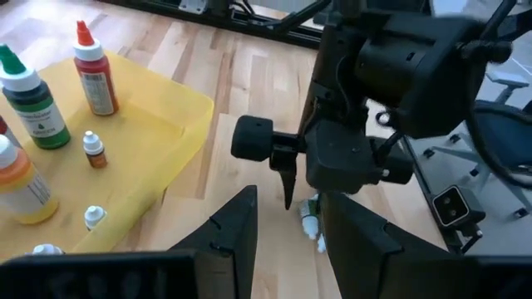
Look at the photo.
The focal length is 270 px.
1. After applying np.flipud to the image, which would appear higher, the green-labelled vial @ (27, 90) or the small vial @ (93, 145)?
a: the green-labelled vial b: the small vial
b: the small vial
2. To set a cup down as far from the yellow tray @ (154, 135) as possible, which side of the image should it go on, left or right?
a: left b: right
b: right
